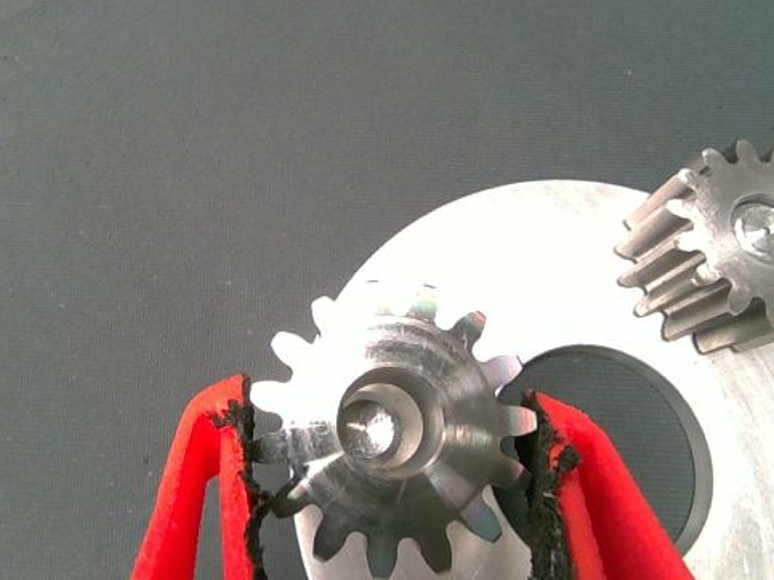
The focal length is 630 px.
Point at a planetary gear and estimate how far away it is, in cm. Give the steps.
Pixel: (395, 430)
Endpoints: (258, 444), (531, 412)
Apparent size = √((531 − 258)² + (444 − 412)²) = 275 px
True size ≈ 4.0 cm
Distance from the camera = focal length × true size / apparent size = 630 × 4.0 / 275 = 9.2 cm
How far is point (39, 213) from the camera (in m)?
0.160
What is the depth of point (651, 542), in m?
0.070
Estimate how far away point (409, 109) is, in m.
0.172
